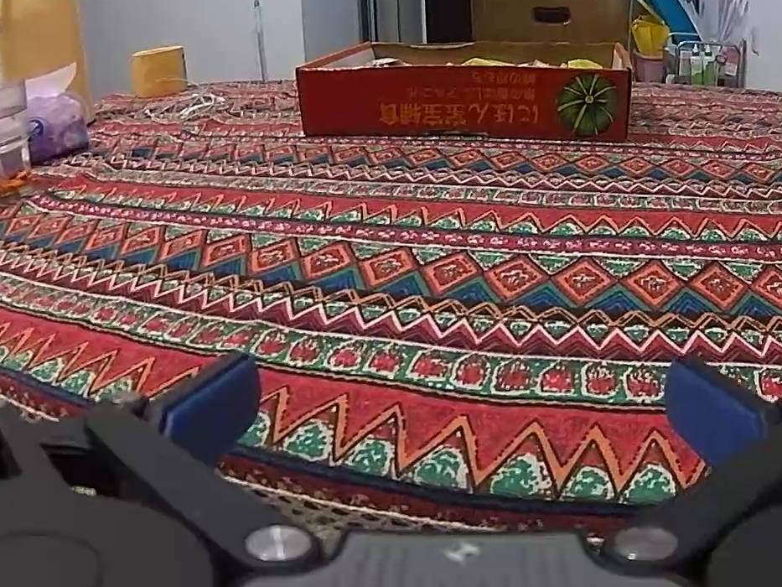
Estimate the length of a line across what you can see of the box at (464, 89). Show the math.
Physical span ≈ 32.2 cm
Opposite edges: (297, 86), (629, 92)
Apparent span = √((629 − 297)² + (92 − 86)²) = 332 px
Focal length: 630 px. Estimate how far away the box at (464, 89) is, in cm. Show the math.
Depth = focal length × physical span / apparent span = 630 × 32.2 / 332 = 61.1 cm
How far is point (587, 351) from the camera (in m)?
0.258
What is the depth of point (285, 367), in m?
0.251
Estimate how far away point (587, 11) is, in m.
1.411
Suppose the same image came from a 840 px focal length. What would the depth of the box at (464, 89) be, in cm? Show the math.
Depth = focal length × physical span / apparent span = 840 × 32.2 / 332 = 81.5 cm
